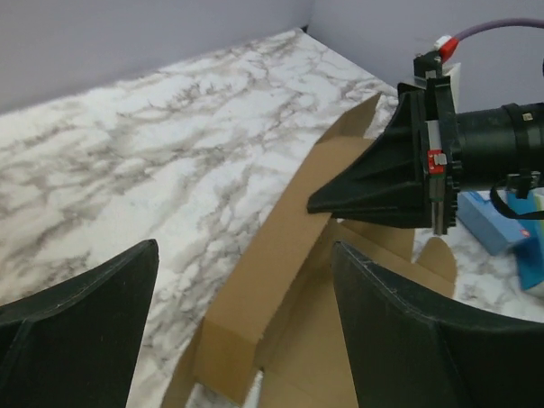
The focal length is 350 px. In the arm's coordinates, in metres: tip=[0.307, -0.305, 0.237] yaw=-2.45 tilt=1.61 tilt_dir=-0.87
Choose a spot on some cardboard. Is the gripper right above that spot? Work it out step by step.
Cardboard: at (268, 281)
Where the gripper would land: (233, 320)
Error right in the image ≈ 0.020 m
Error up in the image ≈ 0.022 m
Image right, in the arm's axes = (cos(yaw), sin(yaw)) = (cos(-2.45), sin(-2.45)) = (-0.770, -0.638)
Image up, in the arm's axes = (-sin(yaw), cos(yaw)) = (0.638, -0.770)
Move = error right × image right + error up × image up = 0.020 × (-0.770, -0.638) + 0.022 × (0.638, -0.770) = (-0.001, -0.030) m
New position = tip + move = (0.307, -0.305) + (-0.001, -0.030) = (0.306, -0.335) m
Distance to move = √((-0.001)² + (-0.030)²) = 0.030 m
Lined up (within 0.02 m)? 0.030 ≥ 0.02, so no
